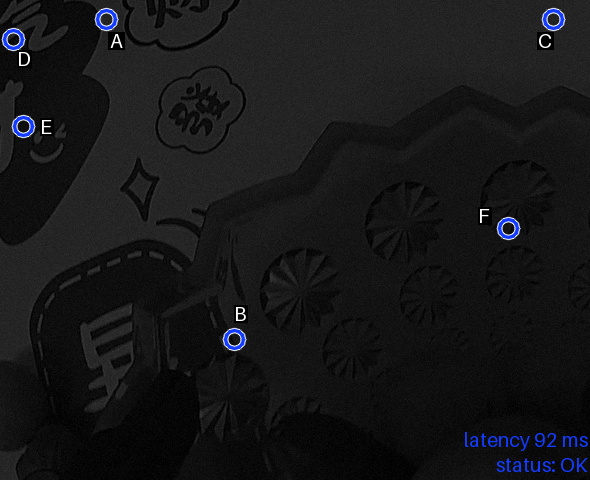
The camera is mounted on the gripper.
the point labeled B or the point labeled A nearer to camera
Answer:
point labeled B
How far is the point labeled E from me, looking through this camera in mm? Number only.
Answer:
279
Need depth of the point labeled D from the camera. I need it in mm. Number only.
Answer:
317
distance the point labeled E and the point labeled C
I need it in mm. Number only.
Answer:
320
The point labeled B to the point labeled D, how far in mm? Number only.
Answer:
299
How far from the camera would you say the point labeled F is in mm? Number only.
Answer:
176
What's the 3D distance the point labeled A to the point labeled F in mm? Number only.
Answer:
277
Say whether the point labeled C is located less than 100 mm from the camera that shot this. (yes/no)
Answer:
no
